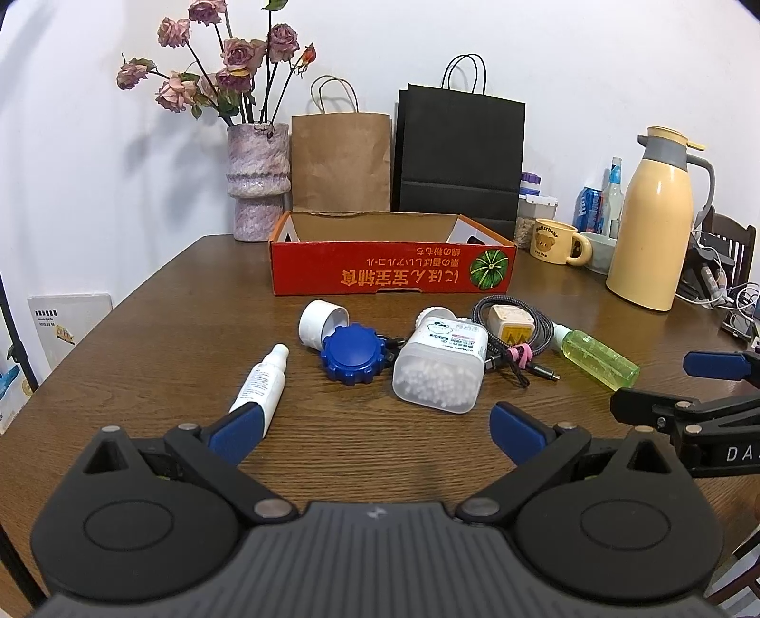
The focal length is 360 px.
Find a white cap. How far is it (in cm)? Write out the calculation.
Location: (322, 323)
Edge pixels: (300, 340), (338, 305)
Size in pixels = √((338 − 300)² + (340 − 305)²) = 52 px
Actual size ≈ 4.7 cm
Depth = focal length × actual size ÷ size in pixels = 360 × 4.7 ÷ 52 = 32.5 cm
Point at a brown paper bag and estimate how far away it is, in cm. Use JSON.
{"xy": [340, 162], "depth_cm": 66.9}
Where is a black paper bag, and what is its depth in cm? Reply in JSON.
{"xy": [461, 157], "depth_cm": 64.1}
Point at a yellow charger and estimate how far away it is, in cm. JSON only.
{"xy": [516, 331], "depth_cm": 33.8}
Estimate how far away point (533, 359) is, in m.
0.335
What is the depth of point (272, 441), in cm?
22.6
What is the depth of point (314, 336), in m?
0.310
